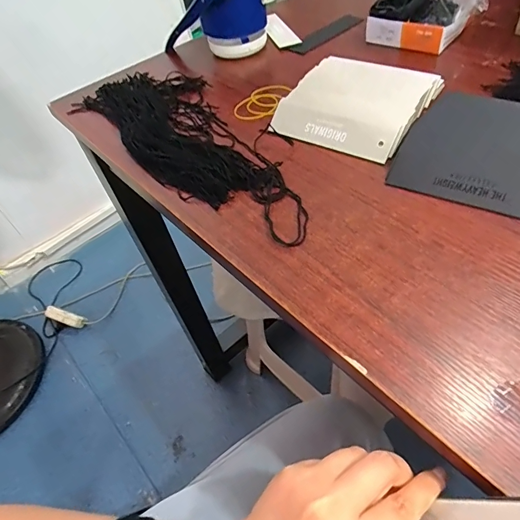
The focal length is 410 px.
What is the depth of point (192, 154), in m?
0.413
